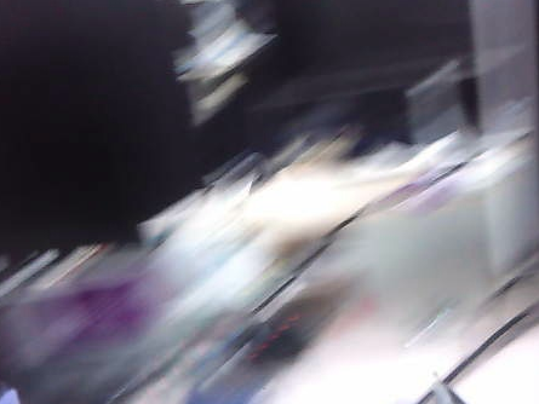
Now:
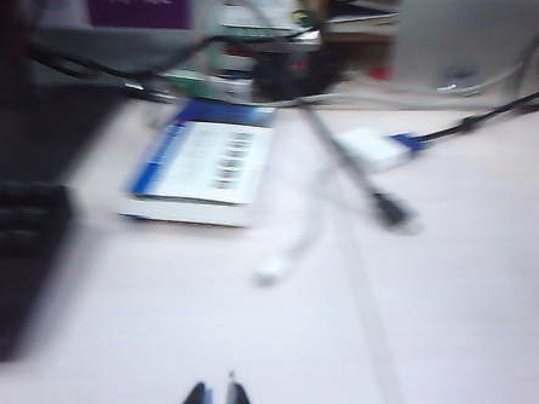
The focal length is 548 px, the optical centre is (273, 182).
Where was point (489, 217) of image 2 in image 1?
out of view
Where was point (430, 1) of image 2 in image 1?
[392, 252]
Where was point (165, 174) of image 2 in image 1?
out of view
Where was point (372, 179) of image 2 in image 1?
out of view
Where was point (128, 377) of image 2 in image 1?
out of view
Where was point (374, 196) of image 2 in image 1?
out of view
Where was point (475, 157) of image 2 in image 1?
out of view
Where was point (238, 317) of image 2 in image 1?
out of view
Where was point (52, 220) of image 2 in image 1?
out of view
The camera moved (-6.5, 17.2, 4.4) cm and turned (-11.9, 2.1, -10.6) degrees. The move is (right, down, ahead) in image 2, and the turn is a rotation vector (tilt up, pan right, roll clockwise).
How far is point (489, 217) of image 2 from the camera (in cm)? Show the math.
Same point in image 1: out of view, so can't triangulate
Estimated depth ≈ 45.1 cm
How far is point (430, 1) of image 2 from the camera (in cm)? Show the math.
Same point in image 1: (392, 252)
Lens distortion: small
Without the rotation = (392, 252) rotated by (11.9, -2.1, 10.6) degrees = (366, 157)
Parallax in y = 157 − 1 = 156 px
Pixels from centre = 157 − 182 = -25 px
Depth = (focal length × move down − pixels from centre × move ahead) ÷ parallax = (548 × 17.2 − (-25) × 4.4) ÷ 156 = (9425.6 − (-110)) ÷ 156 = 9535.6 ÷ 156 = 61.1 cm
